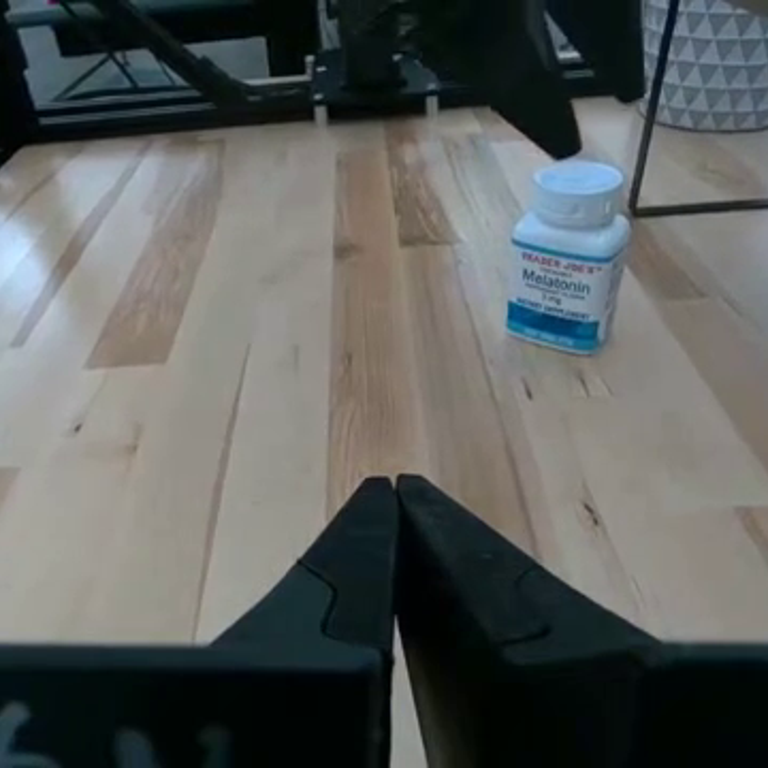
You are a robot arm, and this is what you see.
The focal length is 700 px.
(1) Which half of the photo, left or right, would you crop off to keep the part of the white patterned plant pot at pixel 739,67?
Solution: left
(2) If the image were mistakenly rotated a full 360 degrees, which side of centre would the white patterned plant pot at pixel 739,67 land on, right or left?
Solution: right
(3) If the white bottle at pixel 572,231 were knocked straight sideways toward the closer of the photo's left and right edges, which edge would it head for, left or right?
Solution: right
